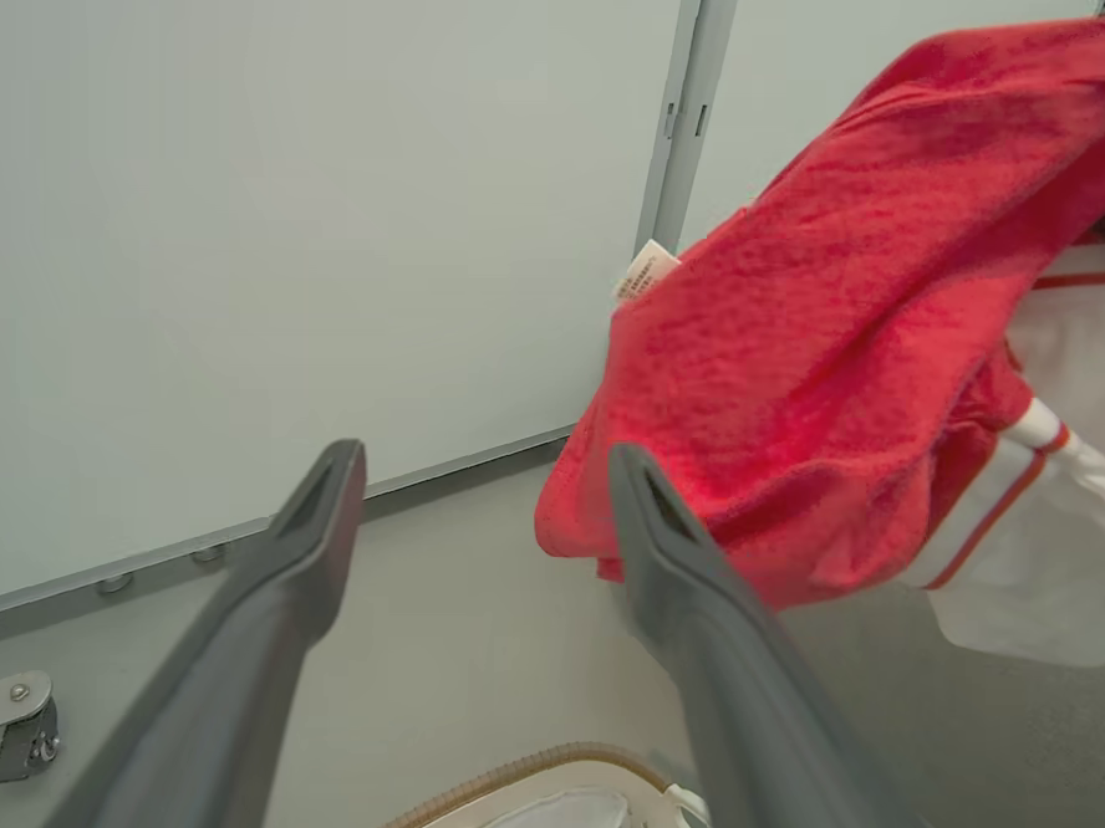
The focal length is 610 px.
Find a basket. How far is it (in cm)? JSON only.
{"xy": [581, 766], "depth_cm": 42.0}
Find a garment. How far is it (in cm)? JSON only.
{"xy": [813, 383], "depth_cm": 15.8}
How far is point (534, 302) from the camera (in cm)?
73.0
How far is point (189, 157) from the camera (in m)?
0.474
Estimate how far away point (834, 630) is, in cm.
44.4
